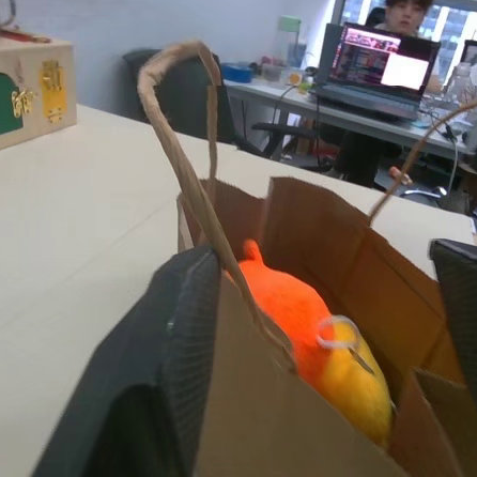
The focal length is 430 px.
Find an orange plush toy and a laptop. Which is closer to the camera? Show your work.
Orange plush toy: at (335, 359), depth: about 23.7 cm
Laptop: at (374, 71), depth: about 120.5 cm
Compare the depths: 23.7 < 120.5
Closer to the camera: orange plush toy
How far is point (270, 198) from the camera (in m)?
0.351
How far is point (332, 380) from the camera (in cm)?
23.2
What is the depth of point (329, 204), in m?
0.357
